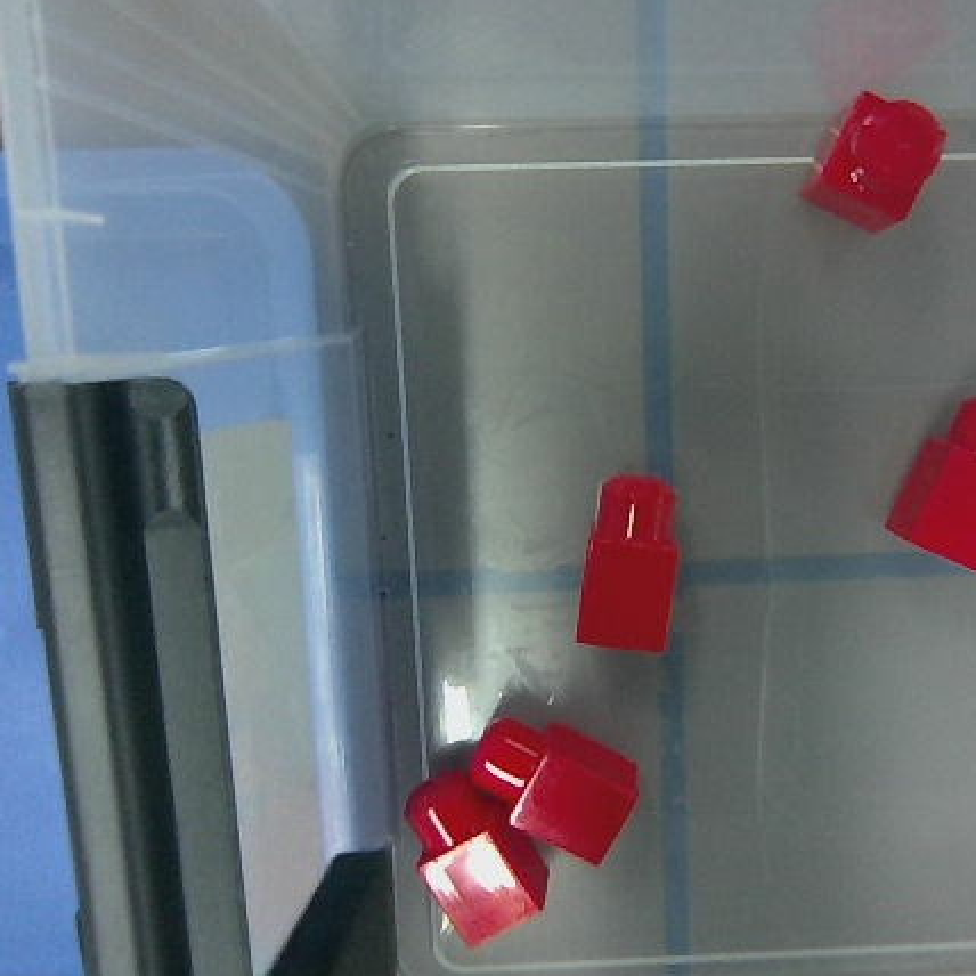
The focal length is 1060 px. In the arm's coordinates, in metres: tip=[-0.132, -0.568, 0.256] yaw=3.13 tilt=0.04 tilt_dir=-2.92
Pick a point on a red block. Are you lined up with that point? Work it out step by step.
Red block: at (963, 495)
Where the gripper would land: (643, 605)
Error right in the image ≈ 0.108 m
Error up in the image ≈ 0.033 m
Image right, in the arm's axes = (cos(yaw), sin(yaw)) = (cos(3.13), sin(3.13)) = (-1.000, 0.012)
Image up, in the arm's axes = (-sin(yaw), cos(yaw)) = (-0.012, -1.000)
Move = error right * image right + error up * image up = 0.108 * (-1.000, 0.012) + 0.033 * (-0.012, -1.000) = (-0.108, -0.032) m
New position = tip + move = (-0.132, -0.568) + (-0.108, -0.032) = (-0.240, -0.600) m
Length of the move = sqrt((-0.108)^2 + (-0.032)^2) = 0.113 m
Lined up (within 0.02 m)? 0.113 >= 0.02, so no
